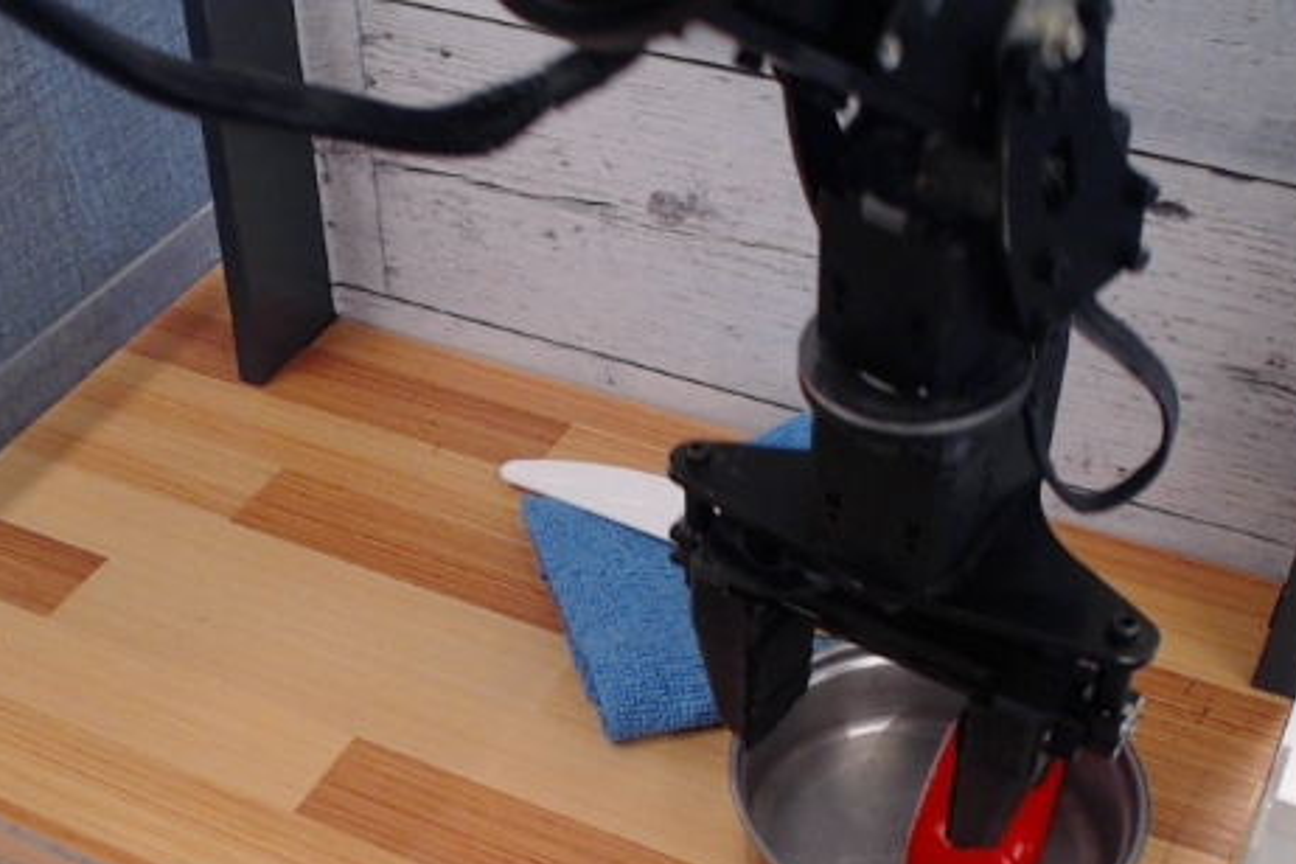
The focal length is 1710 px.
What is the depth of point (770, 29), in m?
0.207
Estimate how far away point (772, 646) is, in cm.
36.7
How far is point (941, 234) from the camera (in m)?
0.260
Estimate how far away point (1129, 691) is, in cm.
32.0
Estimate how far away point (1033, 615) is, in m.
0.310
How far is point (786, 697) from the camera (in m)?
0.386
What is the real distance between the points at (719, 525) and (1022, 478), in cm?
6.1
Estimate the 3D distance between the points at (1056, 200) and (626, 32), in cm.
10.1
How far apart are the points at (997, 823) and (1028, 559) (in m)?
0.055
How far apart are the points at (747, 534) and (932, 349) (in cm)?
7.9
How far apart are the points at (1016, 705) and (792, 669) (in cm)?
7.4
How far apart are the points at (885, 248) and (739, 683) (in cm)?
11.8
